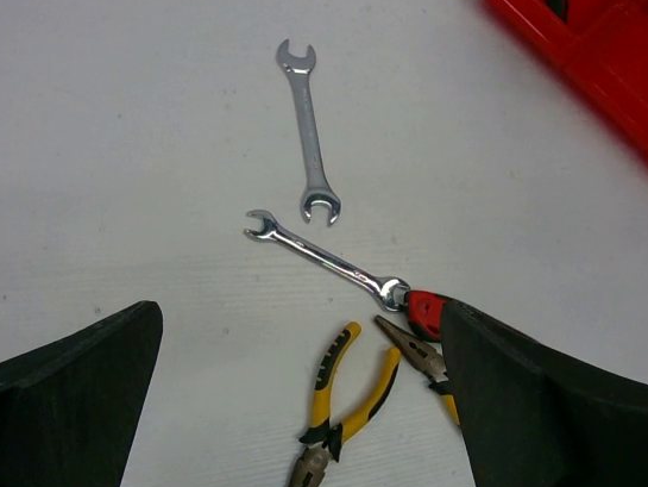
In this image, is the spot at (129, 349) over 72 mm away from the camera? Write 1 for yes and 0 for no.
1
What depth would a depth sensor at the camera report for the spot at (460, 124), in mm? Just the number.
443
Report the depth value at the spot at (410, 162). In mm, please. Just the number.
418
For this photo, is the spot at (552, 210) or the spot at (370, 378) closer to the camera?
spot at (370, 378)
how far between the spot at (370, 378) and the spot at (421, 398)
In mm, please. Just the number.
46
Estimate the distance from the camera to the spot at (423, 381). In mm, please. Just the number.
370
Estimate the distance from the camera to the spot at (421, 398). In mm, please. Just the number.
366
